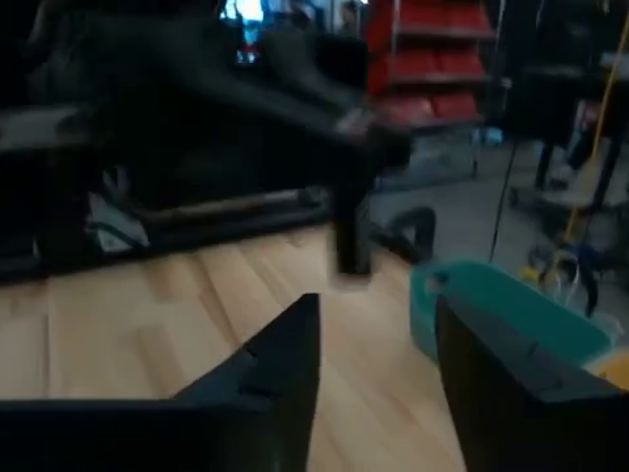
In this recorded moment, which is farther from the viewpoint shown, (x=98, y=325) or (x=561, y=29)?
(x=561, y=29)

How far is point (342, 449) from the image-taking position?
28.7 cm

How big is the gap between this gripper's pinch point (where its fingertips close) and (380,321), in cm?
32.0

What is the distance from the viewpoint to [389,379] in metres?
0.347

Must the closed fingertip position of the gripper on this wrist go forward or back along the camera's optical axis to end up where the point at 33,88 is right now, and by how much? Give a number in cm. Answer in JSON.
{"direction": "forward", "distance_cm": 1.8}

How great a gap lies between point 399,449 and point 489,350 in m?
0.252

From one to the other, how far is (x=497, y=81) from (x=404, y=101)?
85.3cm

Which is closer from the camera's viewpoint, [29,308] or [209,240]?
[29,308]

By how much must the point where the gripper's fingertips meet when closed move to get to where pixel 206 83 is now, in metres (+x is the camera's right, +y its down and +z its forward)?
(-0.045, -0.062, 0.013)

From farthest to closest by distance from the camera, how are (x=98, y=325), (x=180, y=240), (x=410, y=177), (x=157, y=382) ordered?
(x=410, y=177), (x=180, y=240), (x=98, y=325), (x=157, y=382)

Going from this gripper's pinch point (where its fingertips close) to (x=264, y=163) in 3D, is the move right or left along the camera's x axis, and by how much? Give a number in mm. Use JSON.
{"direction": "left", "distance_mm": 29}

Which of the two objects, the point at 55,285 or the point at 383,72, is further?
the point at 383,72

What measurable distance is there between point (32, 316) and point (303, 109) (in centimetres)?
39.8

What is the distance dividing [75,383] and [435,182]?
3.479 metres

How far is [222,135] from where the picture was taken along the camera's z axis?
124 millimetres

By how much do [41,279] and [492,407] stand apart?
50.1cm

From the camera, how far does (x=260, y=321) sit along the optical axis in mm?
410

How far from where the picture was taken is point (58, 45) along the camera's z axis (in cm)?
12.6

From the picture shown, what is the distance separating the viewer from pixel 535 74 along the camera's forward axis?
9.961ft

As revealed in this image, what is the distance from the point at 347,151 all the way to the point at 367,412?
0.259 m

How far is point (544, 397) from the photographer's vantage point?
57 millimetres

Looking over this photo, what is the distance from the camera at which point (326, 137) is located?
11.1 cm

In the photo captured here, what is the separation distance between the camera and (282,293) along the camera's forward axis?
457 mm

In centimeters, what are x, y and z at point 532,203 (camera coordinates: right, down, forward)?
(154.2, -22.7, 295.9)

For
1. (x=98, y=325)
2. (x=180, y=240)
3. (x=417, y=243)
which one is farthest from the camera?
(x=417, y=243)

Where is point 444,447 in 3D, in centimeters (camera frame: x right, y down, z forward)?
(9.0, 14.6, 29.0)

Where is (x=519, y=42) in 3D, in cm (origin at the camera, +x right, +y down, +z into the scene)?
(153.7, -144.9, 313.5)
